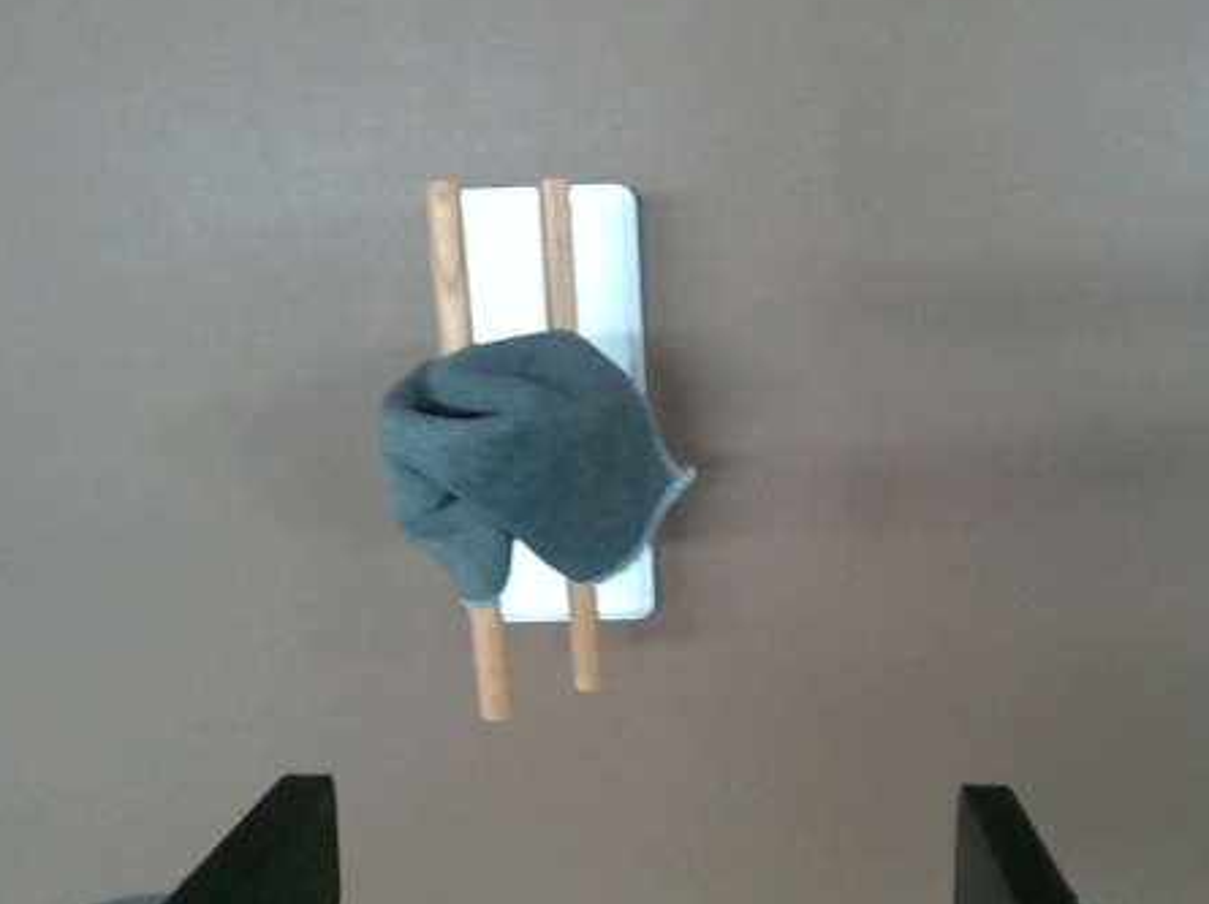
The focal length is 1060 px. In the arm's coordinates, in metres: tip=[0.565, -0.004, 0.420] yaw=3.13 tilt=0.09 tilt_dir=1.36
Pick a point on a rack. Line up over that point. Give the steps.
Rack: at (607, 232)
Going straight down, the gripper lands at: (711, 427)
Offset right in the picture ≈ -0.052 m
Offset up in the picture ≈ 0.106 m
Picture right, in the arm's axes = (cos(yaw), sin(yaw)) = (cos(3.13), sin(3.13)) = (-1.000, 0.012)
Picture up, in the arm's axes = (-sin(yaw), cos(yaw)) = (-0.012, -1.000)
Move = offset right × picture right + offset up × picture up = -0.052 × (-1.000, 0.012) + 0.106 × (-0.012, -1.000) = (0.051, -0.107) m
Target = tip + move = (0.565, -0.004) + (0.051, -0.107) = (0.616, -0.111) m
Length of the move = √(0.051² + (-0.107)²) = 0.119 m
Already lined up (within 0.02 m)? 0.119 ≥ 0.02, so no
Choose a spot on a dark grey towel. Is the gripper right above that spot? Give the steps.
Dark grey towel: at (522, 465)
Going straight down, the gripper lands at: (711, 427)
Offset right in the picture ≈ -0.071 m
Offset up in the picture ≈ 0.012 m (measured in the arm's xy plane; from this camera angle, the point appears below the landing spot)
Picture right, in the arm's axes = (cos(yaw), sin(yaw)) = (cos(3.13), sin(3.13)) = (-1.000, 0.012)
Picture up, in the arm's axes = (-sin(yaw), cos(yaw)) = (-0.012, -1.000)
Move = offset right × picture right + offset up × picture up = -0.071 × (-1.000, 0.012) + 0.012 × (-0.012, -1.000) = (0.071, -0.013) m
Target = tip + move = (0.565, -0.004) + (0.071, -0.013) = (0.636, -0.017) m
Length of the move = √(0.071² + (-0.013)²) = 0.072 m
Lined up (within 0.02 m)? 0.072 ≥ 0.02, so no
